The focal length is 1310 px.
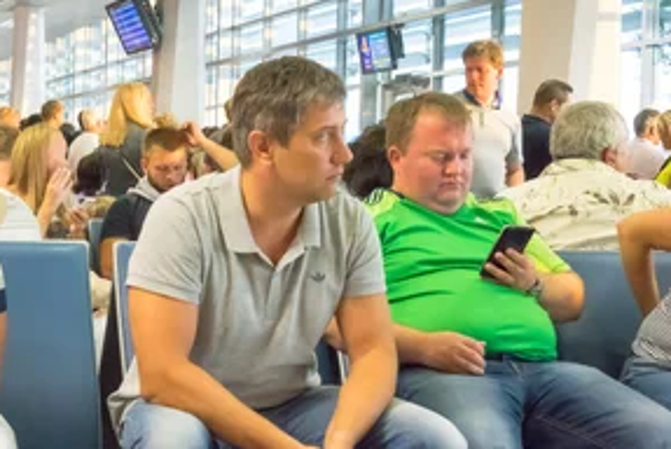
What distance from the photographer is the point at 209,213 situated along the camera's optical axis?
2749 millimetres

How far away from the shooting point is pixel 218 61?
2115 cm

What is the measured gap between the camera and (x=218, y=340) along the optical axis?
276cm

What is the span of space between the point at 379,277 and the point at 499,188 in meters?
2.30

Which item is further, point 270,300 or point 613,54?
point 613,54

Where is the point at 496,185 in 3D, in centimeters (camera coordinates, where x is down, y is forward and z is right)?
(-15, 505, 61)

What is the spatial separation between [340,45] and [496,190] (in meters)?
13.0

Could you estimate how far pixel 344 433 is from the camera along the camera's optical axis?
103 inches

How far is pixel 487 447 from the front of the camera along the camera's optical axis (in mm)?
2867

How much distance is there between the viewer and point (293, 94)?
270cm

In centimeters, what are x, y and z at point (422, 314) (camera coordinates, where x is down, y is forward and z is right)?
(22, 330, 21)

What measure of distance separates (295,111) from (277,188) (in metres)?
0.17

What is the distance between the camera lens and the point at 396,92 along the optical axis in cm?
1617

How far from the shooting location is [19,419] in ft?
10.0

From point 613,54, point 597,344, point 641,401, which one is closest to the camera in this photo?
point 641,401

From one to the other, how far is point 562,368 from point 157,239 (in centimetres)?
116

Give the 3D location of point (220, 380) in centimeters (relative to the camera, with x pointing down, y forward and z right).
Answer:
(33, 279, -24)

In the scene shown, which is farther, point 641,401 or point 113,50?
point 113,50

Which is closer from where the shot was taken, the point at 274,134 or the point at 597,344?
the point at 274,134

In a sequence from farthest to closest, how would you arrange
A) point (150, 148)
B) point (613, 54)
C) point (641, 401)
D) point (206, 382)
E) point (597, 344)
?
1. point (613, 54)
2. point (150, 148)
3. point (597, 344)
4. point (641, 401)
5. point (206, 382)

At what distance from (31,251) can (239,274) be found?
680 millimetres

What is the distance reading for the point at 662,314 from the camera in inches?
141

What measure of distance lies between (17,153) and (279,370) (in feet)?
7.60
